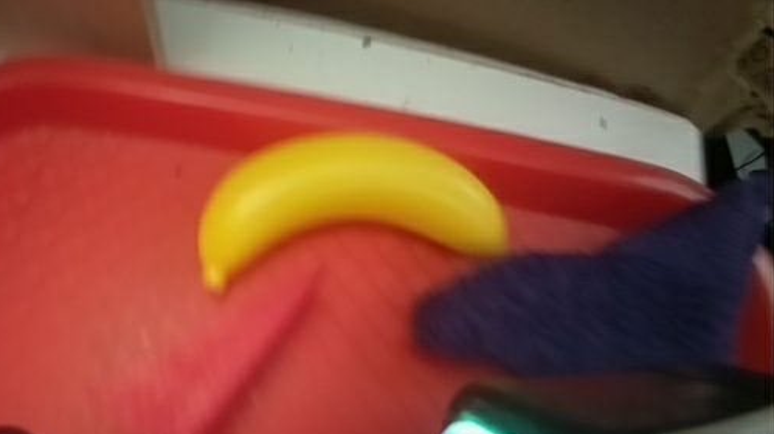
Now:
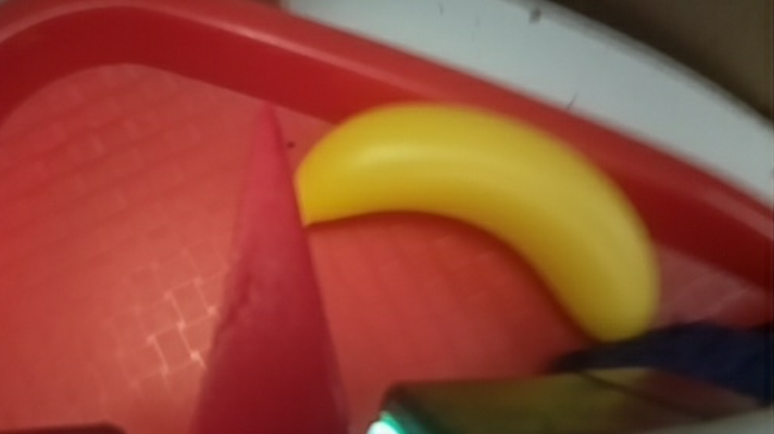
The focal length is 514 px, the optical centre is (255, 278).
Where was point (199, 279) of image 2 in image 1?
[119, 288]
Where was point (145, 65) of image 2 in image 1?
[53, 126]
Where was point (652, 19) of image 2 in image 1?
[462, 27]
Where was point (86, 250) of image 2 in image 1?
[22, 278]
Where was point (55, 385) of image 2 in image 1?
[8, 393]
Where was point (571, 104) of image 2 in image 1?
[405, 106]
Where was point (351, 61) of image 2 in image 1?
[213, 98]
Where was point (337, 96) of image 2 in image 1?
[209, 127]
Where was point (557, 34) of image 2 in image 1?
[388, 54]
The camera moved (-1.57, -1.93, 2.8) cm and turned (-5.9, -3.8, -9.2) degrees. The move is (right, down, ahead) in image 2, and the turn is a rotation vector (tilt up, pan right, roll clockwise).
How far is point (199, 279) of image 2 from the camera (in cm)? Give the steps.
In image 1: (119, 288)
Lens distortion: small
Corrected for the turn = (119, 288) rotated by (5.9, 3.8, 9.2) degrees = (159, 216)
Shift in y = 216 − 279 = -63 px
Pixels from centre = 216 − 278 = -62 px
Depth = (focal length × move down − pixels from centre × move ahead) ÷ shift = (514 × (-1.93) − (-62) × 2.8) ÷ (-63) = (-992.02 − (-173.6)) ÷ (-63) = -818.42 ÷ (-63) = 13.0 cm
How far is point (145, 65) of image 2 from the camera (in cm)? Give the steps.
In image 1: (53, 126)
Lens distortion: small
Corrected for the turn = (53, 126) rotated by (5.9, 3.8, 9.2) degrees = (116, 42)
Shift in x = 116 − 145 = -29 px
Pixels from centre = 116 − 255 = -139 px
Depth = (focal length × move right − pixels from centre × move ahead) ÷ shift = (514 × (-1.57) − (-139) × 2.8) ÷ (-29) = (-806.98 − (-389.2)) ÷ (-29) = -417.78 ÷ (-29) = 14.4 cm
